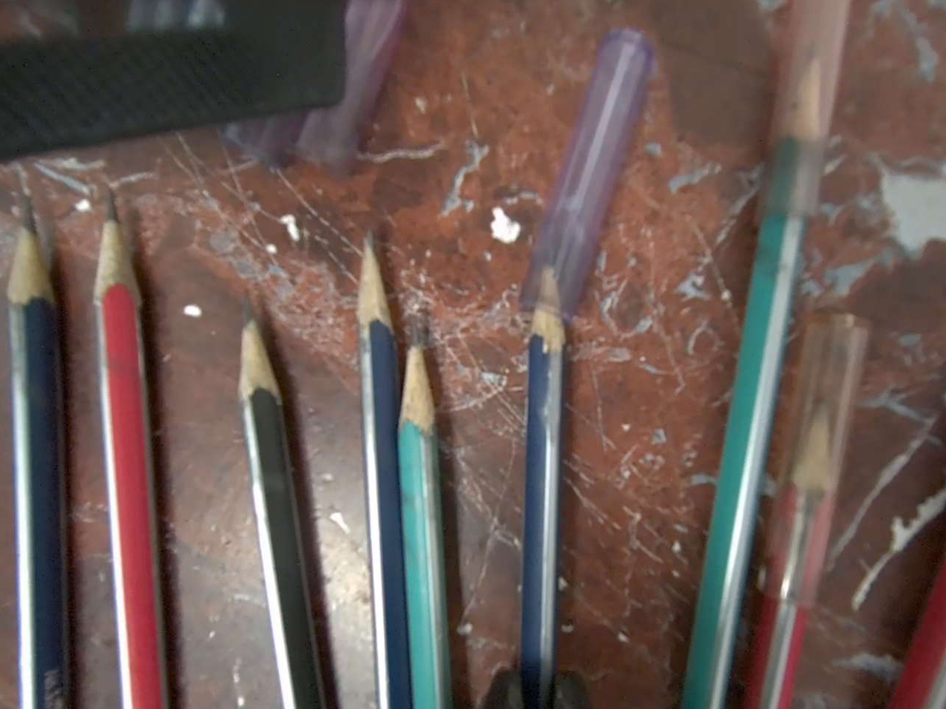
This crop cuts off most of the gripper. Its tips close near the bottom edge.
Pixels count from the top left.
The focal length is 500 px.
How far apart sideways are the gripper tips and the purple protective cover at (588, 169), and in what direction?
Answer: Right: 0.9 centimetres
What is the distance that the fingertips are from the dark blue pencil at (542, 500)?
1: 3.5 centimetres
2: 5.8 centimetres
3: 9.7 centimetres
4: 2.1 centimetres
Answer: 1
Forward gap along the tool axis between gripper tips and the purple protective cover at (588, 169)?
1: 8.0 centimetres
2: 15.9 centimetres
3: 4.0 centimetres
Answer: 3
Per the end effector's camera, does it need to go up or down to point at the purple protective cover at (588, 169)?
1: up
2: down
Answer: 1
